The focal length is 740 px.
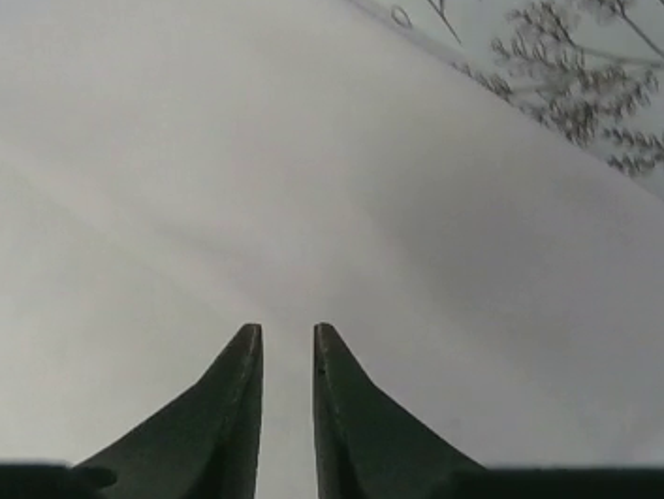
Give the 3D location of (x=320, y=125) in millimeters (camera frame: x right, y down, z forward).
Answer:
(-3, -33, 199)

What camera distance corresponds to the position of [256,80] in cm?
20.2

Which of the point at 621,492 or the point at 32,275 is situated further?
the point at 32,275

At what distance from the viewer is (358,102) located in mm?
195

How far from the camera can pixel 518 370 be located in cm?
19.9

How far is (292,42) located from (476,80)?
0.050m

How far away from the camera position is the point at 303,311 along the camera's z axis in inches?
8.44

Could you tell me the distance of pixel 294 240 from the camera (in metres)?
0.210

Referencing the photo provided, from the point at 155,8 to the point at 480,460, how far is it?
15.6 centimetres

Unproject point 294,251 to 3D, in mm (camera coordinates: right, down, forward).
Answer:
(-11, 0, 211)

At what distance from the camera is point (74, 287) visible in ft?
0.780

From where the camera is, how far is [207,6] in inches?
7.91

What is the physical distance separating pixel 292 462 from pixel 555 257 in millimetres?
101

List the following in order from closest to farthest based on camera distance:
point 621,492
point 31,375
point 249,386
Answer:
1. point 621,492
2. point 249,386
3. point 31,375

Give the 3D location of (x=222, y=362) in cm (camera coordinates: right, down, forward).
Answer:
(-1.8, 1.8, 11.9)

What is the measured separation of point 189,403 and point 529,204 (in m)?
0.117

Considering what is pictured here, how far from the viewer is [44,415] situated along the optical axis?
25.5 cm

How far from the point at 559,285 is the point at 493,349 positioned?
0.081 ft

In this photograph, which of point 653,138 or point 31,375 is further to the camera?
point 31,375

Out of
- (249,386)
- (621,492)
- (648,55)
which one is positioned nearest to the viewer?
(621,492)

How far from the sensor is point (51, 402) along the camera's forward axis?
9.93 inches

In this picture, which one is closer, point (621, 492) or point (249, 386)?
point (621, 492)

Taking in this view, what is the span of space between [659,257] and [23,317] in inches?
7.75
